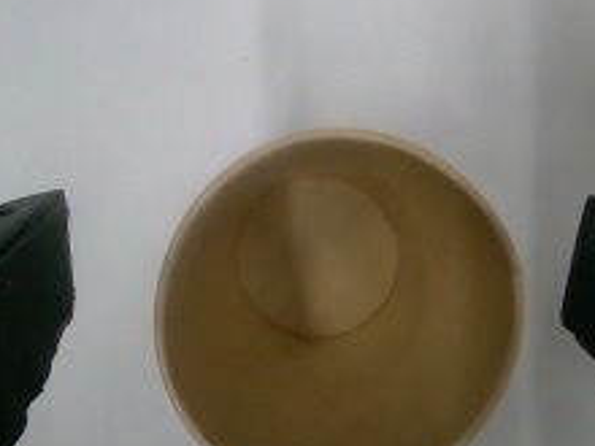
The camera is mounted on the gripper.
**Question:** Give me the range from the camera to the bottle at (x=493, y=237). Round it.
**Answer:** I can't answer that: there isn't a bottle in the photo.

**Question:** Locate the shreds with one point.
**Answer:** The camera can't see the shreds from here.

**Question:** Give the depth of the cup at (x=336, y=331) relative to the camera. Round it.
**Answer:** 20 cm

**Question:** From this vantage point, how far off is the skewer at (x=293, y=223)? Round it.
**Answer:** I don't see the skewer anywhere in the frame.

